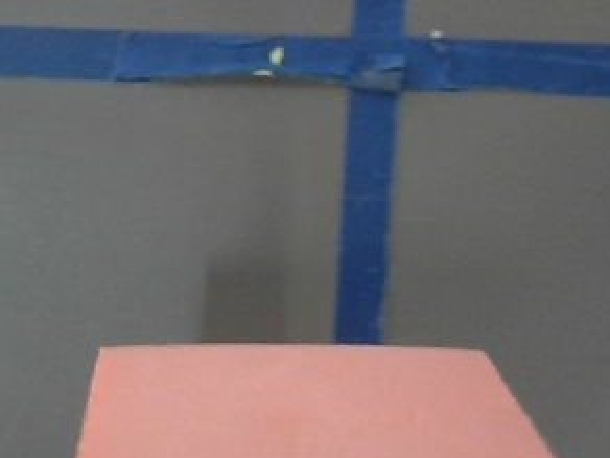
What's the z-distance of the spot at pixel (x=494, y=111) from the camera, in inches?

7.6 in

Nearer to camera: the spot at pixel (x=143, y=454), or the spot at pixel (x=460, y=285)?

The spot at pixel (x=143, y=454)

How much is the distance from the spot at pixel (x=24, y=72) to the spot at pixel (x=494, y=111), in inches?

3.6 in

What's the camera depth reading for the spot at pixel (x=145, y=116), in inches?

7.5 in

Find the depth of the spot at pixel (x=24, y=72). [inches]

7.4 in

